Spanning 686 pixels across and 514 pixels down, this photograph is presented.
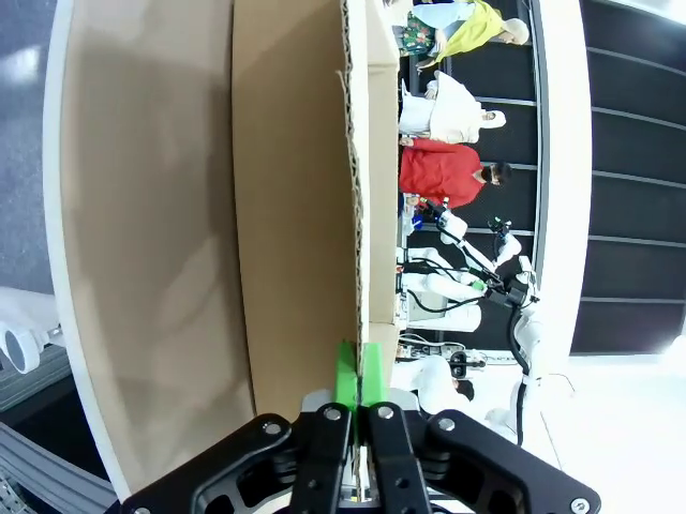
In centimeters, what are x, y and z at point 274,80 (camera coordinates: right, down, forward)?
(-4.3, -11.6, 22.6)

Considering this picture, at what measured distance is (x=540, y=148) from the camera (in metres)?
4.198

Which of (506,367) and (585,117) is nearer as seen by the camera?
(585,117)

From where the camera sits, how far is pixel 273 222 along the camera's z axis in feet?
0.819

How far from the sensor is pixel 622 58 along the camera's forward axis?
12.037 feet

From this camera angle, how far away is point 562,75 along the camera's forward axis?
12.579 feet

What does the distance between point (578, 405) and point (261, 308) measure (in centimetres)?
486.8

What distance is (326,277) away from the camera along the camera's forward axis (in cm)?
24.5

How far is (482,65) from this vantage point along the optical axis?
4082mm

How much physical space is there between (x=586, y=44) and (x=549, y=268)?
304.1 cm

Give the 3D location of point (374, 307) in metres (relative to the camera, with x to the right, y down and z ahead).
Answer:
(0.046, 0.065, 0.564)

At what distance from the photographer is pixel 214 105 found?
222 mm

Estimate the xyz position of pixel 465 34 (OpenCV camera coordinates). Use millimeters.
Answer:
(748, -1394, 2007)

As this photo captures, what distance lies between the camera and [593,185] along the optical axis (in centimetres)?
417.5

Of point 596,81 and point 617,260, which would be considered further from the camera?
point 617,260

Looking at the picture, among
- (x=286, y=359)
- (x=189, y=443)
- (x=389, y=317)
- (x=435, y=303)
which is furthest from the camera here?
(x=435, y=303)

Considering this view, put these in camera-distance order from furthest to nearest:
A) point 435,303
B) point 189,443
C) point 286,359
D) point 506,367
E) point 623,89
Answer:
point 506,367 > point 623,89 > point 435,303 > point 286,359 > point 189,443

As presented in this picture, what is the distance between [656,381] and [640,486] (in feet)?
7.012

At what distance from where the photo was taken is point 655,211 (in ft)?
13.266

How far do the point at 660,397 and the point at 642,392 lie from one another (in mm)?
287

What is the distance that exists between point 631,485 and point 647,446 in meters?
0.699

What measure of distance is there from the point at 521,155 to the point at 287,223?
4.784 m

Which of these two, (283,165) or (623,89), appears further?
(623,89)
